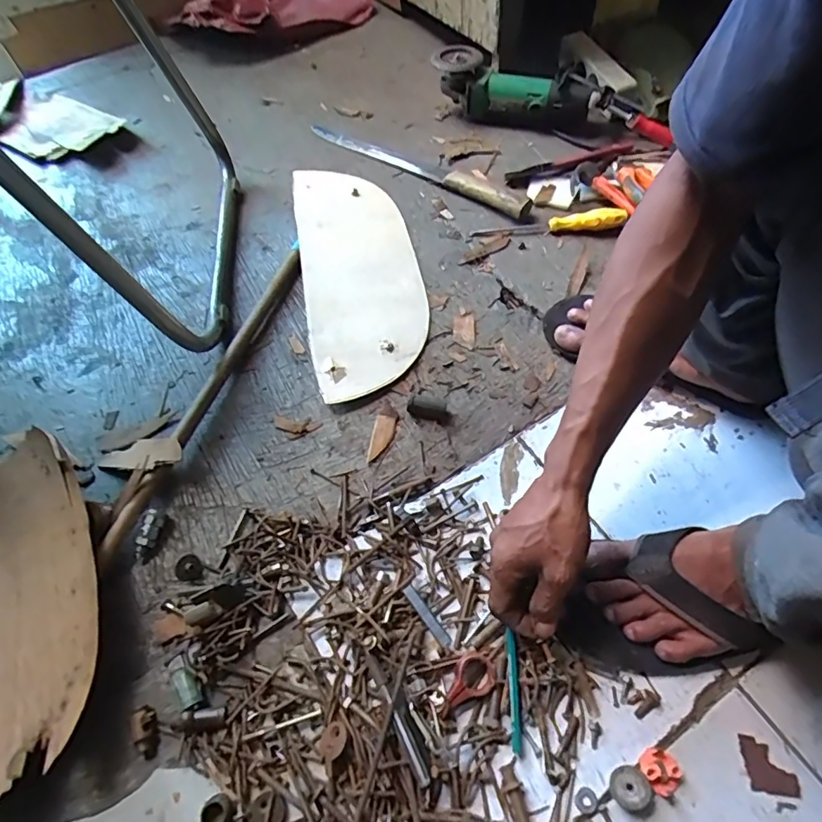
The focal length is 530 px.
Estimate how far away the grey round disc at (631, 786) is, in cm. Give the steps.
Opposite edges: (631, 765), (631, 814)
Real span ≈ 3.9 cm
Span in the image = 814 − 765 = 49 px
Depth = focal length × real span ÷ span in the image = 530 × 3.9 ÷ 49 = 42.2 cm
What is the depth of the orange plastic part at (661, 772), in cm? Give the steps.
Opposite edges: (645, 749), (674, 793)
Real span ≈ 4.2 cm
Span in the image = √((674 − 645)² + (793 − 749)²) = 53 px
Depth = focal length × real span ÷ span in the image = 530 × 4.2 ÷ 53 = 42.0 cm
